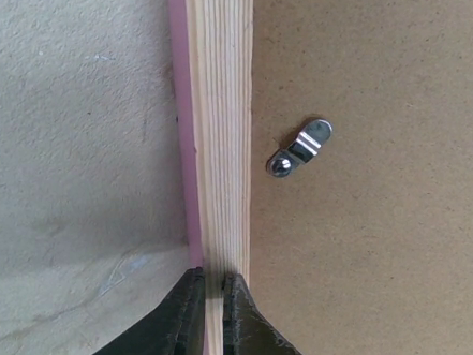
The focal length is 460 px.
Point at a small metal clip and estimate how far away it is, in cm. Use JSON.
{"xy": [297, 154], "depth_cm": 13.5}
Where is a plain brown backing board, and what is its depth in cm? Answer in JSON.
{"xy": [468, 243], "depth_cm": 16.9}
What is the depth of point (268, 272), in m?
0.162
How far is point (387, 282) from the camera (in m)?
0.175
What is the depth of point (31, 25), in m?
0.106
